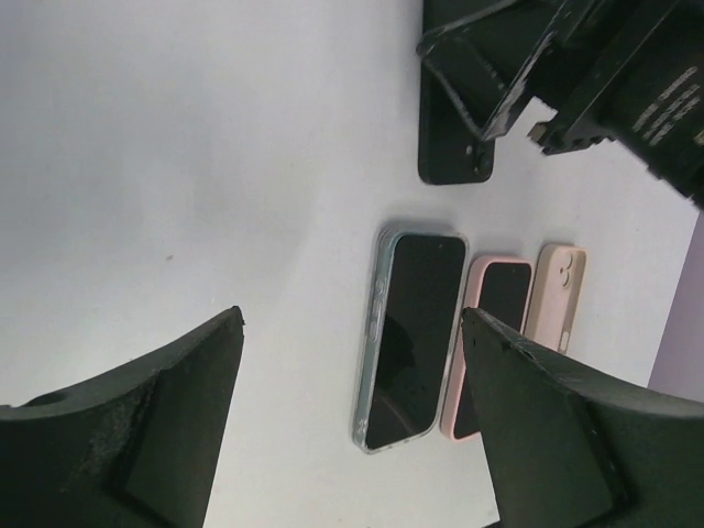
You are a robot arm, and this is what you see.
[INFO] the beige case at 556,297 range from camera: 421 mm.
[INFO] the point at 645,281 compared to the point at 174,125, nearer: The point at 174,125.
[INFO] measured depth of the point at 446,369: 323 mm.
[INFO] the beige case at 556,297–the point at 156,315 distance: 368 mm.
